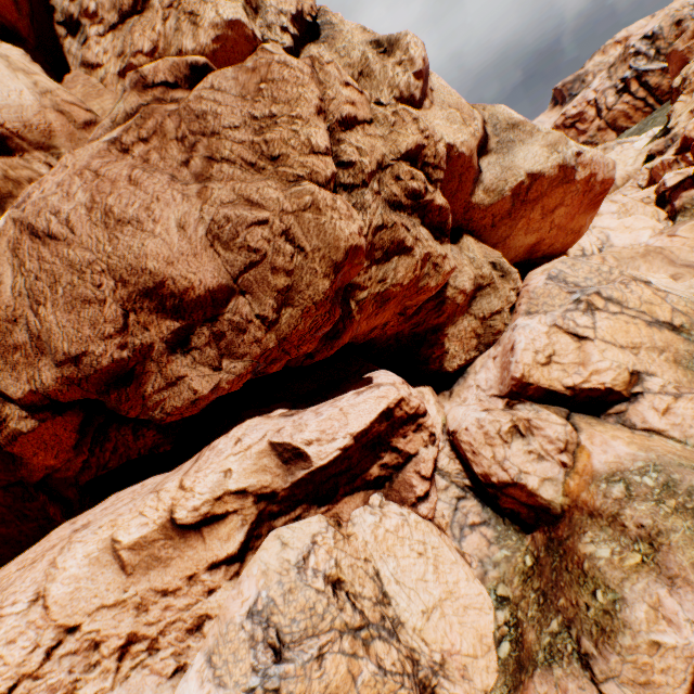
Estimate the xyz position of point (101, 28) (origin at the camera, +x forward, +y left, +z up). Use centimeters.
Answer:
(1269, 898, 1164)

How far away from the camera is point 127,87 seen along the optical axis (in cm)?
1038

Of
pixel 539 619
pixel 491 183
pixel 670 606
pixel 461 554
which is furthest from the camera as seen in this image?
pixel 491 183

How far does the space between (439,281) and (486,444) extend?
19.2 ft

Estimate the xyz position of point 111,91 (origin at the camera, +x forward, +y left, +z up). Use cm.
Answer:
(1303, 886, 959)

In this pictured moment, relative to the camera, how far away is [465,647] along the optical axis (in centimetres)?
1021

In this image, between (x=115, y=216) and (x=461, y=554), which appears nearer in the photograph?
(x=115, y=216)

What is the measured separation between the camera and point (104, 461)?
11484 millimetres

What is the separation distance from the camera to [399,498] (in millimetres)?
12312

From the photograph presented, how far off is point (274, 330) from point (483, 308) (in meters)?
9.44

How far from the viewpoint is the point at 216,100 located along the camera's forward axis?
898cm

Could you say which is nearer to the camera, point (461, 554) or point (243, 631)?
point (243, 631)

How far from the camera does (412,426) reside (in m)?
12.4

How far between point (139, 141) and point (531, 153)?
13435mm

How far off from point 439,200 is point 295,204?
17.6 feet

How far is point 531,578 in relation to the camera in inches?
428

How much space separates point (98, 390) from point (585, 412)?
48.4ft

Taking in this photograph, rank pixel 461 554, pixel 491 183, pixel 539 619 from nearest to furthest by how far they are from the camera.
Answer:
1. pixel 539 619
2. pixel 461 554
3. pixel 491 183

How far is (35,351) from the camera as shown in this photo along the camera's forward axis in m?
8.30

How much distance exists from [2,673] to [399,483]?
1031cm

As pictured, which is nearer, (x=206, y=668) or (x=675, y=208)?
(x=206, y=668)

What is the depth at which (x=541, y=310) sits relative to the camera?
13.3 metres

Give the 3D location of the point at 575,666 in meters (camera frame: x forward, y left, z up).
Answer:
(8.26, -5.43, -7.60)
